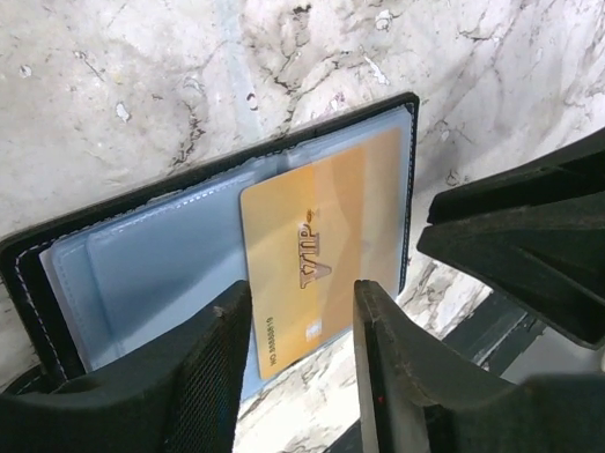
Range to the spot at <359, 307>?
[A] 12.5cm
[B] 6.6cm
[A]
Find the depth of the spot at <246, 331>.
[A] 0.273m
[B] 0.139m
[B]
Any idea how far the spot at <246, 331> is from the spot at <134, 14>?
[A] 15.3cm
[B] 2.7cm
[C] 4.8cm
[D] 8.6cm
[D]
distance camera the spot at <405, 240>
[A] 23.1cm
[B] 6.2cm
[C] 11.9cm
[A]
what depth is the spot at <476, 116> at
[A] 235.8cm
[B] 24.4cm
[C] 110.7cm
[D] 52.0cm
[B]
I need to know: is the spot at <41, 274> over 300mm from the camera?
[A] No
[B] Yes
[A]
